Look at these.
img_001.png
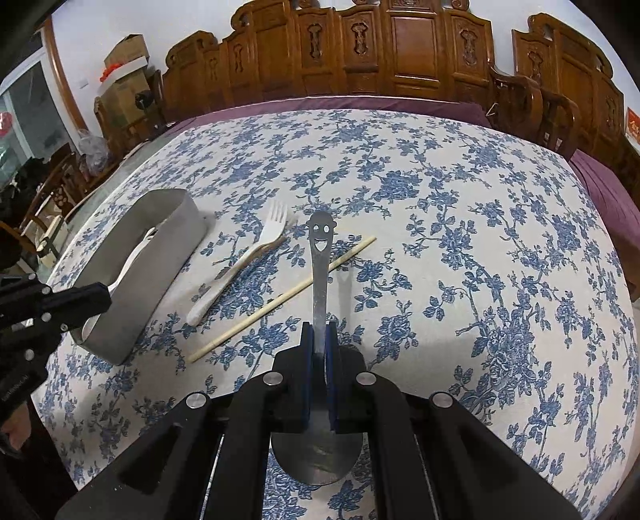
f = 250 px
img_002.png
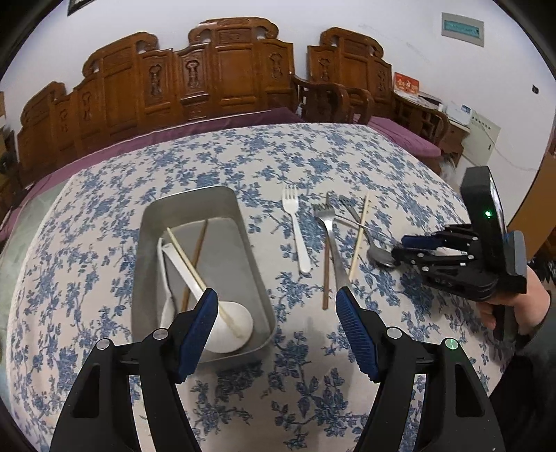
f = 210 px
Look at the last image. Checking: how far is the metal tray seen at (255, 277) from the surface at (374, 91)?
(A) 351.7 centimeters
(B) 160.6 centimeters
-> B
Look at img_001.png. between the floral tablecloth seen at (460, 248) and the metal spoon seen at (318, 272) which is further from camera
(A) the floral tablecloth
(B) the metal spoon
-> A
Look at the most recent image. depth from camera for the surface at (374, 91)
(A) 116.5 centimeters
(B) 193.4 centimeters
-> A
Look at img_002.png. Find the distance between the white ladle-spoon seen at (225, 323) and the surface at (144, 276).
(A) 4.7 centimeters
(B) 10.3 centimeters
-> B
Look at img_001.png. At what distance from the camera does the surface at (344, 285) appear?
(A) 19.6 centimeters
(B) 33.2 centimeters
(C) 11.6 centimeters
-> A
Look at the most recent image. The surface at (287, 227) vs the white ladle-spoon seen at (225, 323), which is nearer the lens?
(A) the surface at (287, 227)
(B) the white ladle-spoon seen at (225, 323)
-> B
